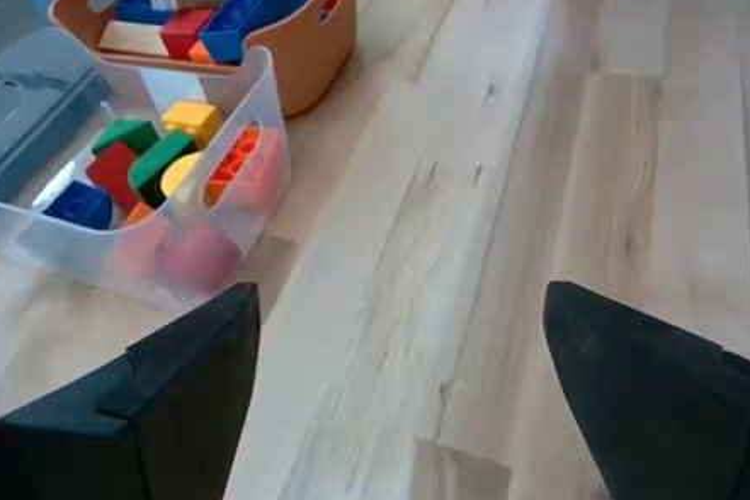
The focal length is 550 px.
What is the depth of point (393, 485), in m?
0.225
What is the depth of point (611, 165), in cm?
31.2
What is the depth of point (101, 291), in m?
0.319
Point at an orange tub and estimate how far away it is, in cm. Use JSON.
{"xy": [308, 41], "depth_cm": 34.9}
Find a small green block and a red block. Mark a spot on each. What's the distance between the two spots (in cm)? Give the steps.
Small green block: pixel (177, 143), depth ≈ 33.1 cm
Red block: pixel (181, 31), depth ≈ 36.3 cm
Gap across the image ≈ 7.9 cm
Depth gap = 36.3 - 33.1 = 3.2 cm
Total distance = √(gap across the image² + depth gap²) = √(7.9² + 3.2²) = 8.5 cm
